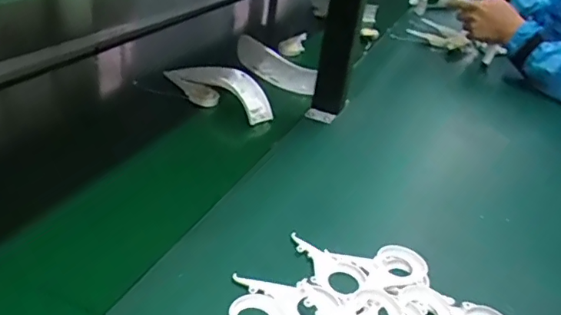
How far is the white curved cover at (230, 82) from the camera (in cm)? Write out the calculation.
Endpoints: (163, 72), (272, 113)
Physical size ~ 18.1 cm
Size in pixels = sqrt((272 - 163)**2 + (113 - 72)**2) = 116 px
Focal length ~ 520 px
Distance = focal length * physical size / size in pixels = 520 * 18.1 / 116 = 81.1 cm
